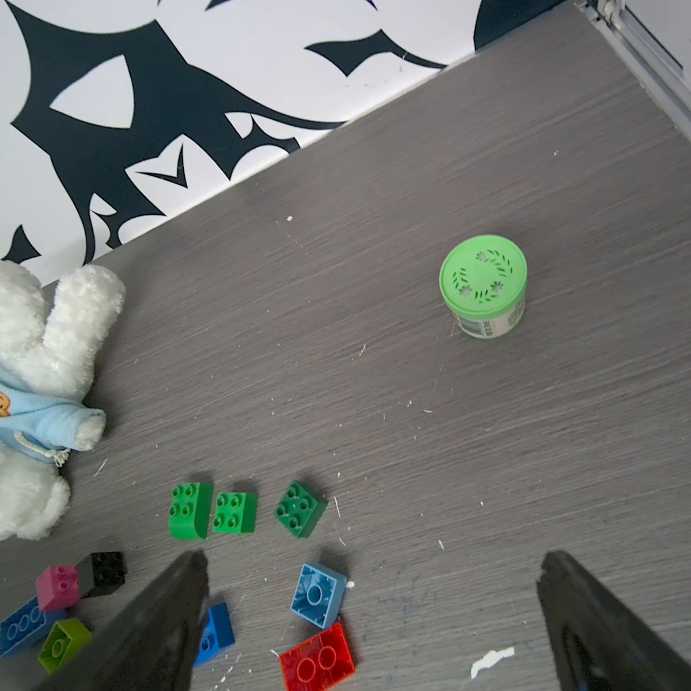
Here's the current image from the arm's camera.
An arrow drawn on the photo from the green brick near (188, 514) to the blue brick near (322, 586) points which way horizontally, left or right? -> right
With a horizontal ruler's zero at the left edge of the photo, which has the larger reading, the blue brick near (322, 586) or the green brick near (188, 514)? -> the blue brick
